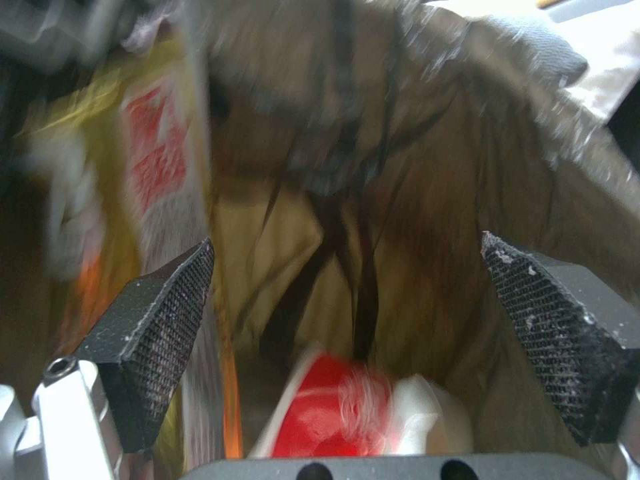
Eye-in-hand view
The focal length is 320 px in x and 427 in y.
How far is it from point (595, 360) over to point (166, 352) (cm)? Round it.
11
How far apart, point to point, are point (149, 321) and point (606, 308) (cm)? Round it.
11
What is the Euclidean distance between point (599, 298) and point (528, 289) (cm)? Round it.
2
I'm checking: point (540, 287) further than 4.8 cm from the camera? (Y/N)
Y.
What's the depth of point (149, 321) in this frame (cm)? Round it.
8
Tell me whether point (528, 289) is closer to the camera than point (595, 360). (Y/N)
N.
